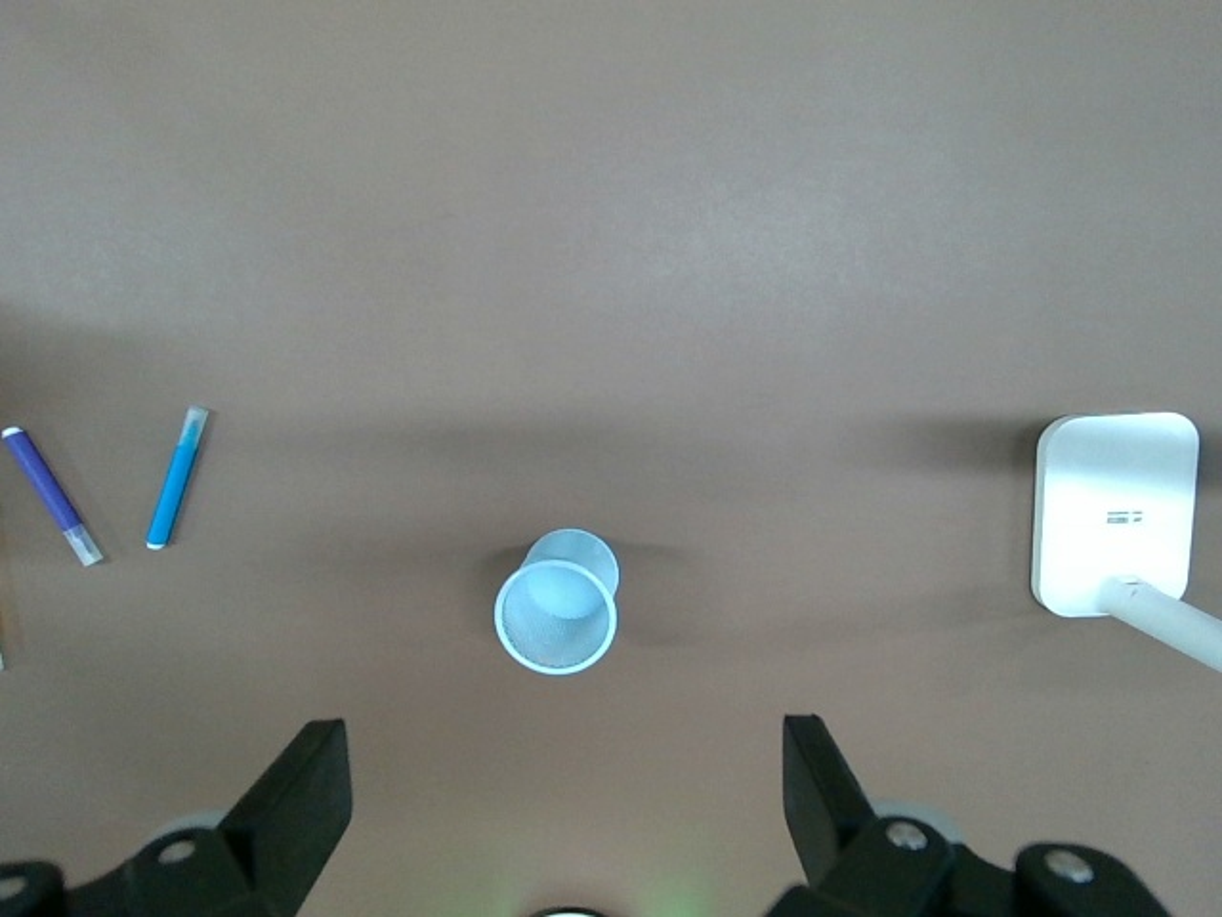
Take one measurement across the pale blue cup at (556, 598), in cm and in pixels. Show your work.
True span ≈ 11.5 cm
Edge pixels: (556, 532), (556, 673)
Apparent span = 673 - 532 = 141 px
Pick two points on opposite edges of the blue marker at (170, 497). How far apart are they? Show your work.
True span ≈ 13.1 cm
Edge pixels: (154, 548), (199, 408)
Apparent span = √((199 - 154)² + (548 - 408)²) = 147 px
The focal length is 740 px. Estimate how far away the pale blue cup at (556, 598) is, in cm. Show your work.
Depth = focal length × true span / apparent span = 740 × 11.5 / 141 = 60.4 cm
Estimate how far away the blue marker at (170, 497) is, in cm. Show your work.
Depth = focal length × true span / apparent span = 740 × 13.1 / 147 = 65.9 cm
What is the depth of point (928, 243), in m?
0.573
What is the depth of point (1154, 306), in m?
0.575
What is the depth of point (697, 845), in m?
0.683
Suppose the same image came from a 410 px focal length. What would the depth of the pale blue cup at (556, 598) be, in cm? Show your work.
Depth = focal length × true span / apparent span = 410 × 11.5 / 141 = 33.4 cm
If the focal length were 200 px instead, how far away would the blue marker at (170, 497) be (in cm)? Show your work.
Depth = focal length × true span / apparent span = 200 × 13.1 / 147 = 17.8 cm
